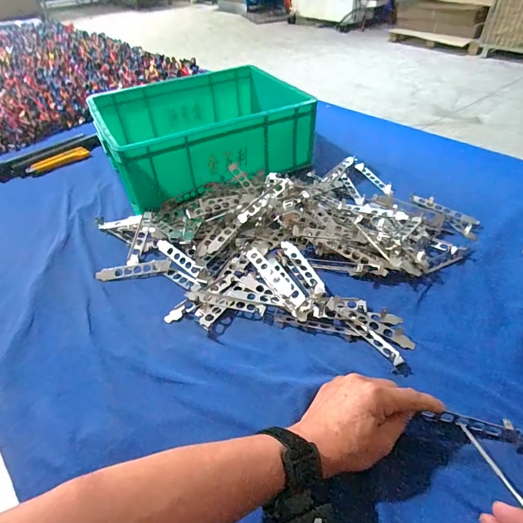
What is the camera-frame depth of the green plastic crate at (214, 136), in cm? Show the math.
Edge pixels: (108, 157), (316, 100)
Actual size across the line of sight: about 47.7 cm
Size in the image = sqrt((316 - 108)^2 + (157 - 100)^2) = 216 px
Focal length: about 360 px
Depth = focal length * actual size / size in the image = 360 * 47.7 / 216 = 79.5 cm
